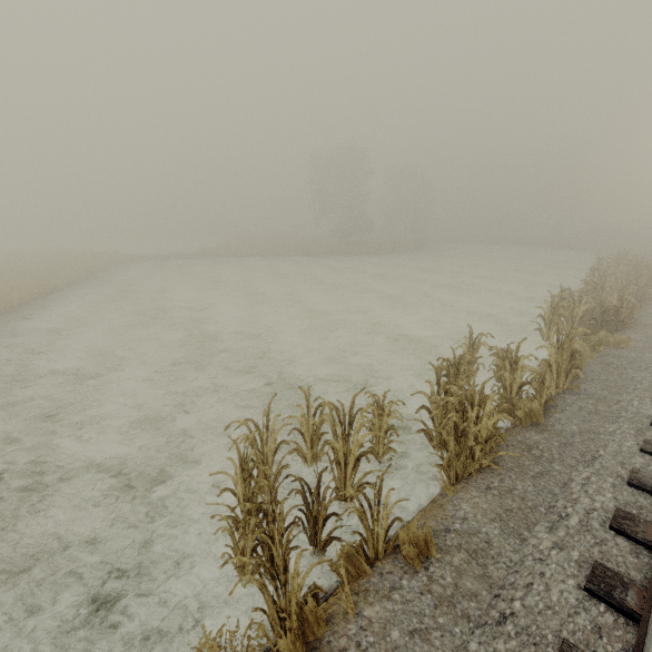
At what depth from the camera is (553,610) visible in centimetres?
307

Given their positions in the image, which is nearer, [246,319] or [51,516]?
[51,516]

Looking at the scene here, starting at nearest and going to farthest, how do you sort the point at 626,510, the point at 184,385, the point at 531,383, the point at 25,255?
the point at 626,510
the point at 531,383
the point at 184,385
the point at 25,255

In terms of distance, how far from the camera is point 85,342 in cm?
1223

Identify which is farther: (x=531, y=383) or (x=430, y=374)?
(x=430, y=374)

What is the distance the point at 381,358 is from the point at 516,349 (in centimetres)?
465

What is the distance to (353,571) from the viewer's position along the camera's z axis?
381 cm

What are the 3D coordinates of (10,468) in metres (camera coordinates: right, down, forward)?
(-5.41, 2.44, 6.22)

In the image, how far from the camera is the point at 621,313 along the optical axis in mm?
11627

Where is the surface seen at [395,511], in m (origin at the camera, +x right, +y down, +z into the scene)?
(1.03, 2.73, 5.27)

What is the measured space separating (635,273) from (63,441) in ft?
75.1

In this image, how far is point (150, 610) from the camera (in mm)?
4016

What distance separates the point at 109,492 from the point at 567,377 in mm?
8803

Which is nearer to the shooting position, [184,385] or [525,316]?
[184,385]

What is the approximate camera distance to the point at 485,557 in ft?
12.2

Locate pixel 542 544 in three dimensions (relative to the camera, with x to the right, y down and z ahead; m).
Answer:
(2.31, 2.32, 3.77)

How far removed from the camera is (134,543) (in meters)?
4.83

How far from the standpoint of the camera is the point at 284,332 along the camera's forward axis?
44.7 ft

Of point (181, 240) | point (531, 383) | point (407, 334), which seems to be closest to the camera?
point (531, 383)

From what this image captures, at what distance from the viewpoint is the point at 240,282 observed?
23.9 meters
